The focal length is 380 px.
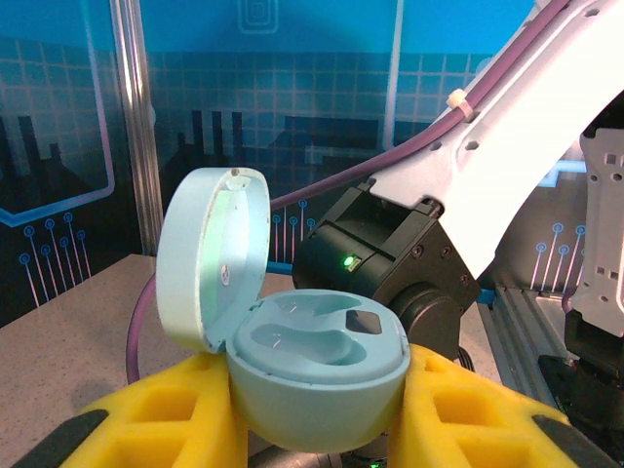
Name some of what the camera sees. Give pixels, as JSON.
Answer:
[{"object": "case", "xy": [317, 362]}, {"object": "lid", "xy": [210, 253]}]

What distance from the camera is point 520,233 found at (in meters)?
0.673

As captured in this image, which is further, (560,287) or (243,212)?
(560,287)

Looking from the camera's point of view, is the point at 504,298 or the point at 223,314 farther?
the point at 504,298

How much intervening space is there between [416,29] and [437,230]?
573 mm

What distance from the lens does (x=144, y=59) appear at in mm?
734

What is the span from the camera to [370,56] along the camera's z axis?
0.641m

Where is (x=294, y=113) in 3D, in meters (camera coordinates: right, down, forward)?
(-0.031, -0.222, 0.703)

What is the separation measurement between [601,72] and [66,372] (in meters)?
0.592

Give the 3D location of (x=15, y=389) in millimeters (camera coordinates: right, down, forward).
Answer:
(-350, 184, 443)

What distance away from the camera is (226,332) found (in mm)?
85

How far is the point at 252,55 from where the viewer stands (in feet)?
2.252

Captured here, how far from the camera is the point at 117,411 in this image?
0.061m

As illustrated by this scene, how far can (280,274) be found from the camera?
0.744m

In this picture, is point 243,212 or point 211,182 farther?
point 243,212

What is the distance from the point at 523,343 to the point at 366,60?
51.2 cm

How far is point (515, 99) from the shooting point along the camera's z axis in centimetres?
17.4

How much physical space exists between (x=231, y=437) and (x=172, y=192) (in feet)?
2.676
